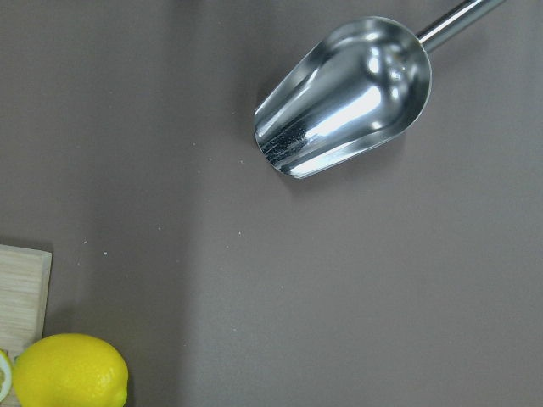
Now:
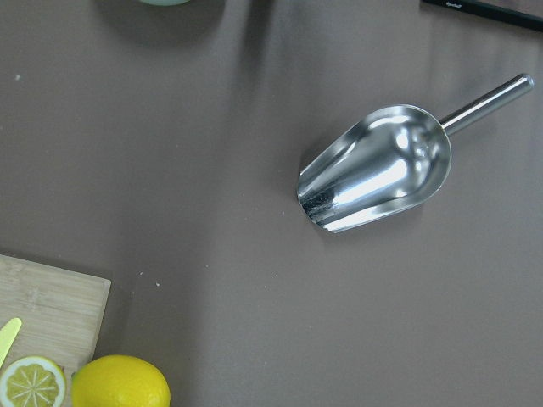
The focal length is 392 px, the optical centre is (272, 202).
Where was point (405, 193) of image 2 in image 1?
[380, 126]
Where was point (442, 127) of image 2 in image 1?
[420, 42]
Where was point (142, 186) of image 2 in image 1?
[75, 141]
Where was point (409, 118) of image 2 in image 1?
[380, 34]
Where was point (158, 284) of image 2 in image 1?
[105, 252]
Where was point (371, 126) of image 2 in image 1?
[336, 47]
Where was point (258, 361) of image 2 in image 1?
[226, 329]
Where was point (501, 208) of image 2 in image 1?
[495, 136]
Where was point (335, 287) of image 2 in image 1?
[308, 241]
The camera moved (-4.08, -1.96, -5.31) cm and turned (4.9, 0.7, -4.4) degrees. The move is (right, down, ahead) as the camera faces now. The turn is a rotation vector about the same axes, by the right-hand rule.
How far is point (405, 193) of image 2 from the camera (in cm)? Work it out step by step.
Same point in image 1: (380, 126)
Lens distortion: small
Without the rotation = (380, 126) rotated by (-4.9, -0.7, 4.4) degrees = (378, 169)
Parallax in x = 378 - 405 = -27 px
Pixels from centre = 378 - 272 = 106 px
Depth = (focal length * move right - pixels from centre * move ahead) / parallax = (392 * (-4.08) - 106 * (-5.31)) / (-27) = (-1599.36 - (-562.86)) / (-27) = -1036.5 / (-27) = 38.4 cm
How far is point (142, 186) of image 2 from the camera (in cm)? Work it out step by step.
Same point in image 1: (75, 141)
Lens distortion: small
Without the rotation = (75, 141) rotated by (-4.9, -0.7, 4.4) degrees = (75, 160)
Parallax in x = 75 - 142 = -67 px
Pixels from centre = 75 - 272 = -197 px
Depth = (focal length * move right - pixels from centre * move ahead) / parallax = (392 * (-4.08) - (-197) * (-5.31)) / (-67) = (-1599.36 - 1046.07) / (-67) = -2645.43 / (-67) = 39.5 cm
